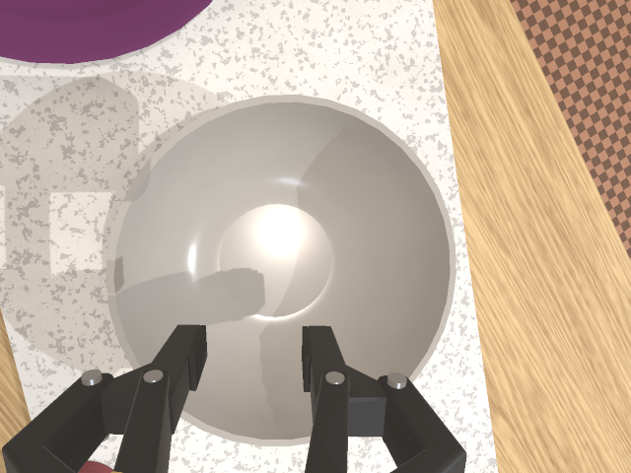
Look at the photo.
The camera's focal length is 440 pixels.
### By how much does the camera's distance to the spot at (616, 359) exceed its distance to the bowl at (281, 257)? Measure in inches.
~2.6 in

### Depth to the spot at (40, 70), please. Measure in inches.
~7.6 in

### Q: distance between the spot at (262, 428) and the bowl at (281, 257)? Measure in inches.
~3.2 in

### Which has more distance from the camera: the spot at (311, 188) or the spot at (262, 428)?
the spot at (311, 188)

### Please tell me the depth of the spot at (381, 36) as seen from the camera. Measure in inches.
~9.1 in

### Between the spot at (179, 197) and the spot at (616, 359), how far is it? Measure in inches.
~11.2 in

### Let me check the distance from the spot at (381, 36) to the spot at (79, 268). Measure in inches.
~7.6 in

